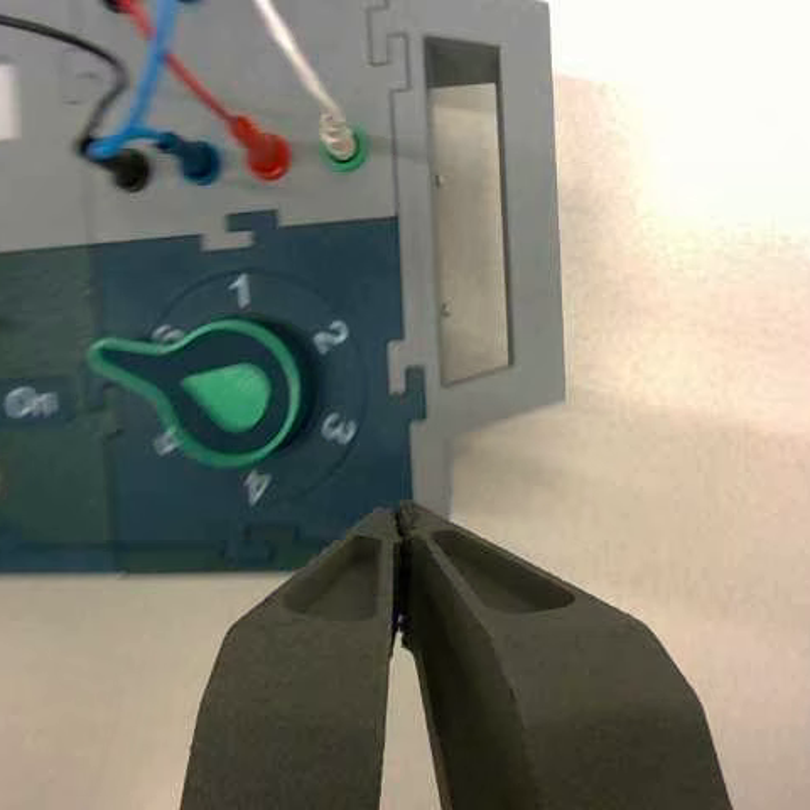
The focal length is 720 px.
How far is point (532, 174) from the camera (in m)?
0.215
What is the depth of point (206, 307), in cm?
22.8
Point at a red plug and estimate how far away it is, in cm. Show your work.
Position in the image: (267, 151)
Edges: (232, 120), (284, 172)
Size in pixels = sqrt((284 - 232)**2 + (172 - 120)**2) = 74 px
True size ~ 2.3 cm
Distance from the camera = focal length * true size / size in pixels = 720 * 2.3 / 74 = 22.4 cm
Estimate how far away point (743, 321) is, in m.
0.280
